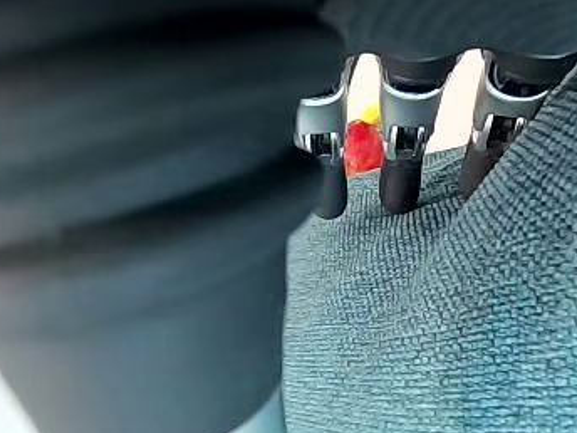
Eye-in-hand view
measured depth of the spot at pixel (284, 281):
0.07m.
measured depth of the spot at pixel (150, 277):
0.06m.
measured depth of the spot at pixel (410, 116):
0.15m.
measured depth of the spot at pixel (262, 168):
0.06m.
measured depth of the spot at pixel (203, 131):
0.06m.
